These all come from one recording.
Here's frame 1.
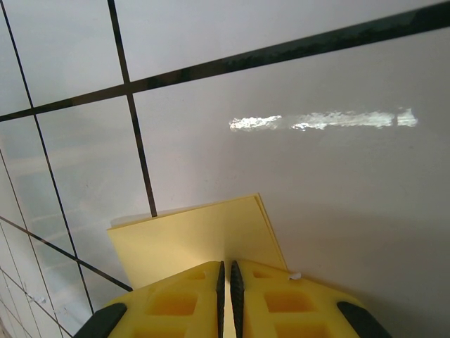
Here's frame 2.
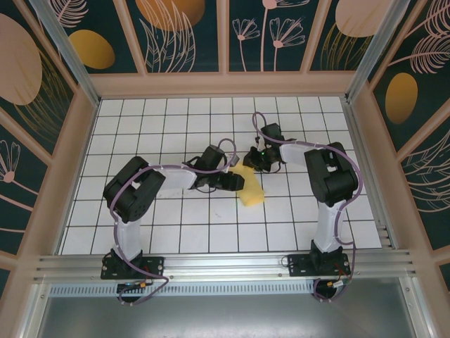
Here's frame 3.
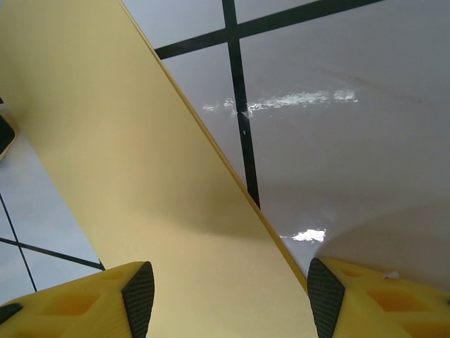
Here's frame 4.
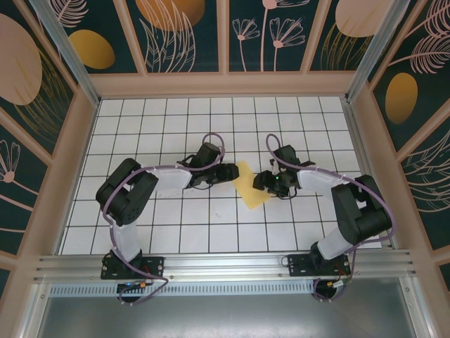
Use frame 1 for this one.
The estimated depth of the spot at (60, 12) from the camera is 4.6 in.
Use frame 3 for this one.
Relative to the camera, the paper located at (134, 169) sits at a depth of 4.7 in.
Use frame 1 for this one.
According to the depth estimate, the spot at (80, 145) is 5.4 in from the camera.
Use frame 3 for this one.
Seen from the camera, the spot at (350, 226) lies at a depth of 3.2 in.
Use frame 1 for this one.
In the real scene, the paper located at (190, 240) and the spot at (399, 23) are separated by 3.4 in, point to point.
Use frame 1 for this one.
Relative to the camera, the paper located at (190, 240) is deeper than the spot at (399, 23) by 2.1 in.
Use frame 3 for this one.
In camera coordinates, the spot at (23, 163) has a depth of 6.6 in.
